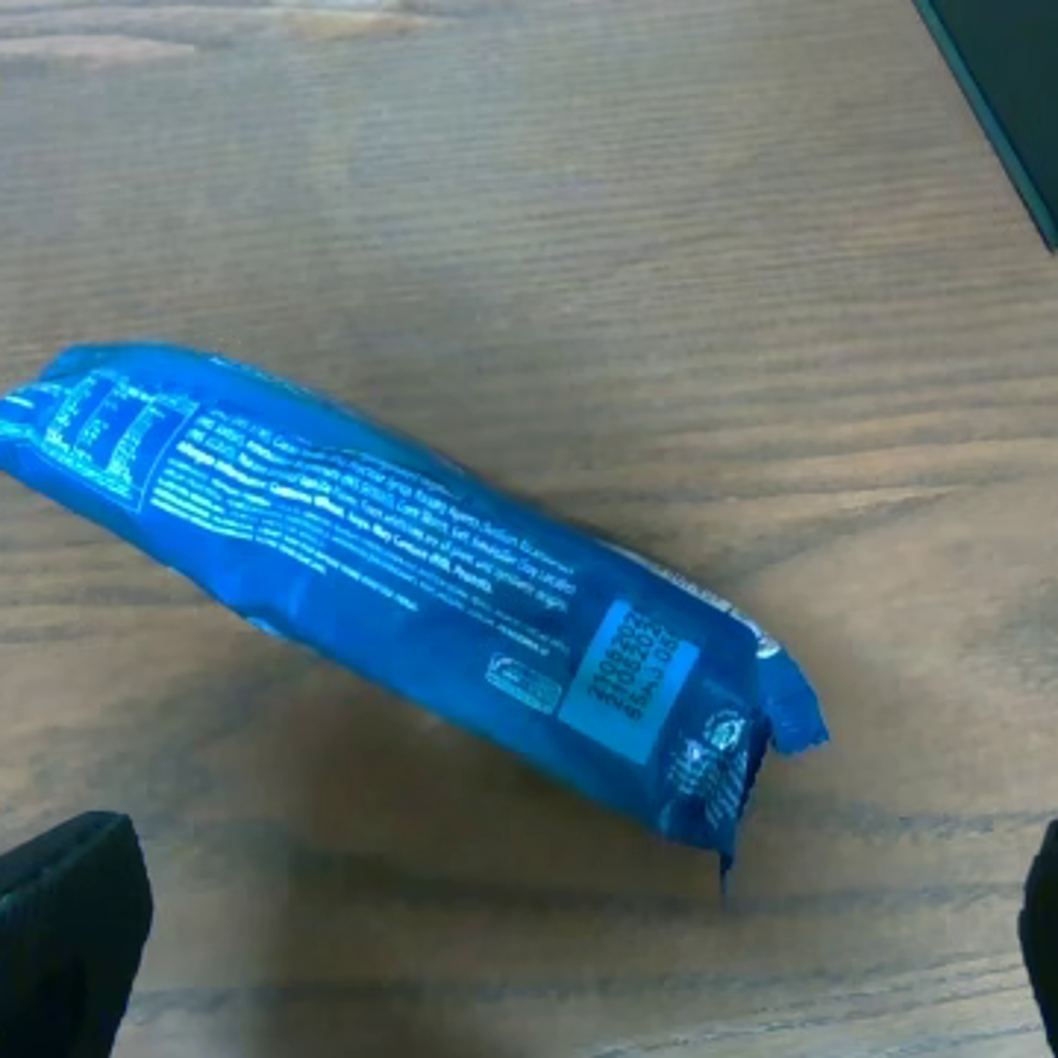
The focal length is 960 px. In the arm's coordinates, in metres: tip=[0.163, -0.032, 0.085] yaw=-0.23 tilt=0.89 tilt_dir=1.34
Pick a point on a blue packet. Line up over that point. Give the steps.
Blue packet: at (330, 530)
Spot straight below the gripper: (570, 921)
Error right in the picture ≈ -0.045 m
Error up in the picture ≈ 0.064 m
Picture right, in the arm's axes = (cos(yaw), sin(yaw)) = (cos(-0.23), sin(-0.23)) = (0.974, -0.228)
Picture up, in the arm's axes = (-sin(yaw), cos(yaw)) = (0.228, 0.974)
Move = error right × picture right + error up × picture up = -0.045 × (0.974, -0.228) + 0.064 × (0.228, 0.974) = (-0.029, 0.073) m
New position = tip + move = (0.163, -0.032) + (-0.029, 0.073) = (0.134, 0.041) m
Length of the move = √((-0.029)² + 0.073²) = 0.079 m
Lined up already (within 0.02 m)? 0.079 ≥ 0.02, so no
